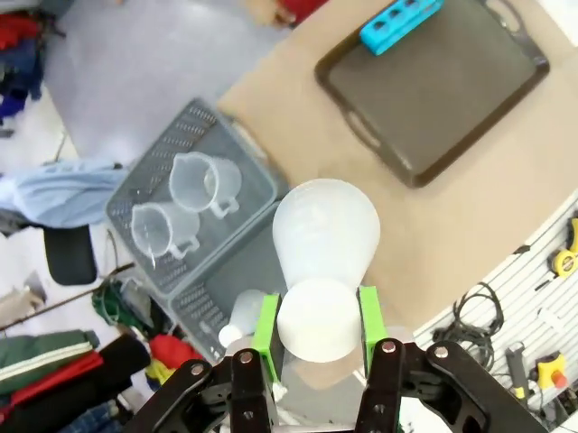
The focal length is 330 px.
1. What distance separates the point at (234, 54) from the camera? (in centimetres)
Maybe 152.1 cm.
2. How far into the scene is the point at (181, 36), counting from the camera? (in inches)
62.0 in.
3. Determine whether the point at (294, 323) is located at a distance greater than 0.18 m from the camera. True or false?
false
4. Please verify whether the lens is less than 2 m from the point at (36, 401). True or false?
true
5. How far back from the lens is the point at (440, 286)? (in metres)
It's roughly 0.568 m from the lens.
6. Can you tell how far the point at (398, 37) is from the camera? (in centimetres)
Maybe 50.2 cm.
